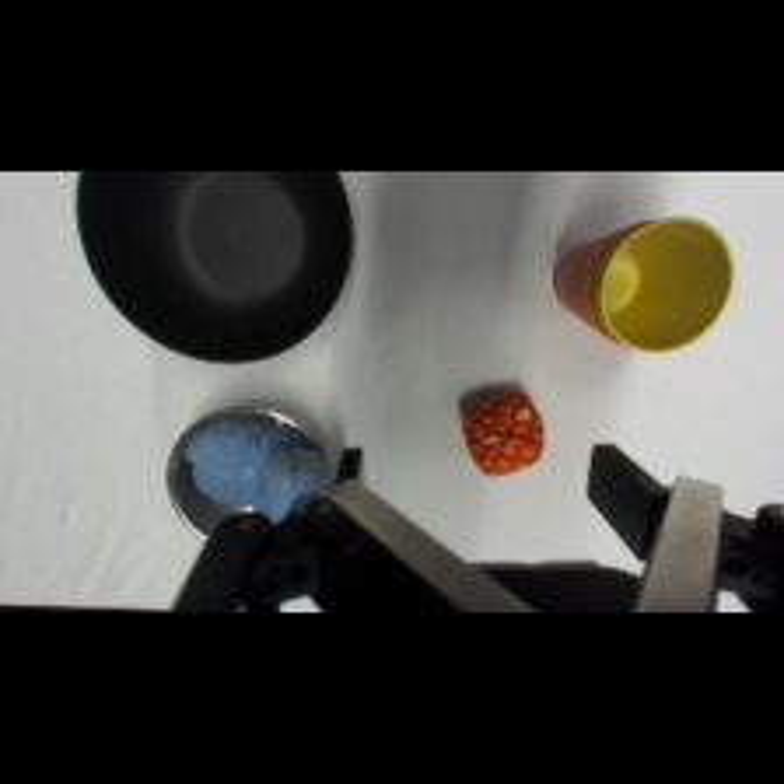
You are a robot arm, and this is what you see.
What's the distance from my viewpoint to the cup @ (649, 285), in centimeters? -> 31.4 cm
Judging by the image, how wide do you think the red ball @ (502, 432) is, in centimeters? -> 6.3 cm
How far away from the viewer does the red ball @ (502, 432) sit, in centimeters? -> 32.4 cm
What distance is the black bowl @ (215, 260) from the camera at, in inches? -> 13.1 in
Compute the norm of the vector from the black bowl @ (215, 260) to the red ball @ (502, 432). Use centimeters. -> 26.1 cm
